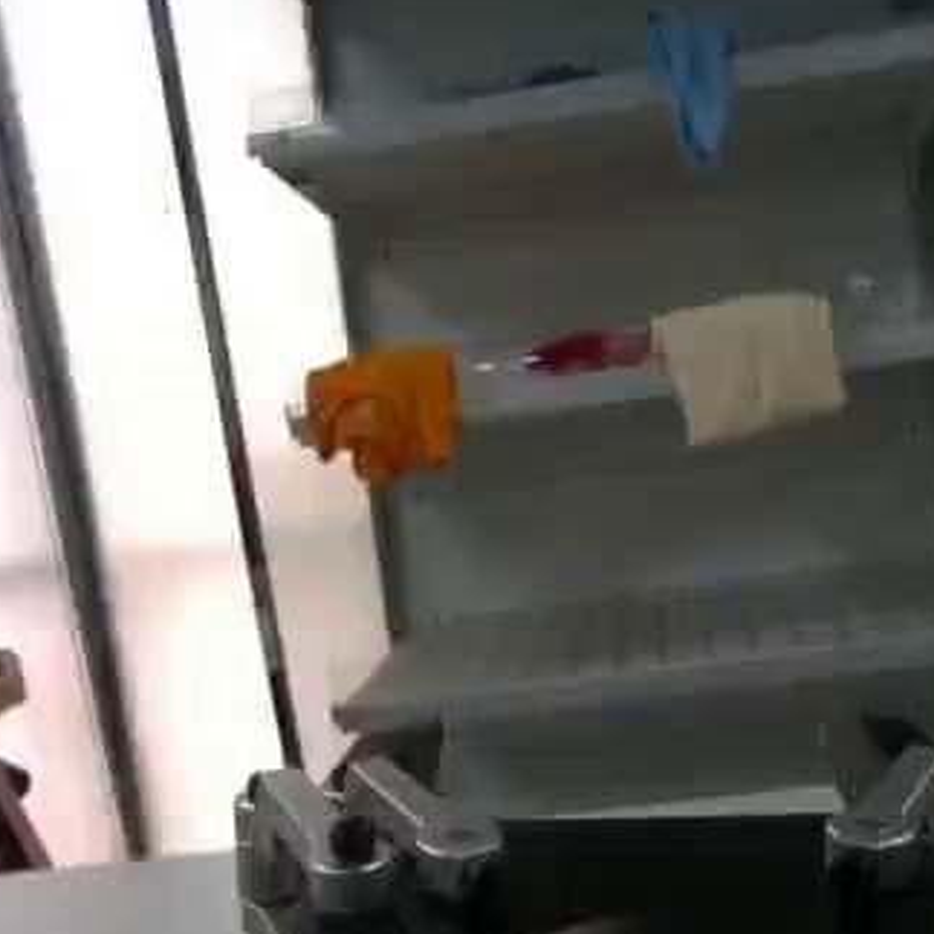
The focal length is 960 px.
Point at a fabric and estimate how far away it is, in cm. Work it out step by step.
Position in the image: (747, 345)
Opposite edges: (675, 382), (833, 346)
Span in pixels = sqrt((833 - 675)**2 + (382 - 346)**2) = 162 px
Real span ~ 18.9 cm
Depth = focal length * real span / span in pixels = 960 * 18.9 / 162 = 112.0 cm
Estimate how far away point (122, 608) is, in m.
1.870
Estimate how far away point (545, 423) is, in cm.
151.4
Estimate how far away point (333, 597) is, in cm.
180.1
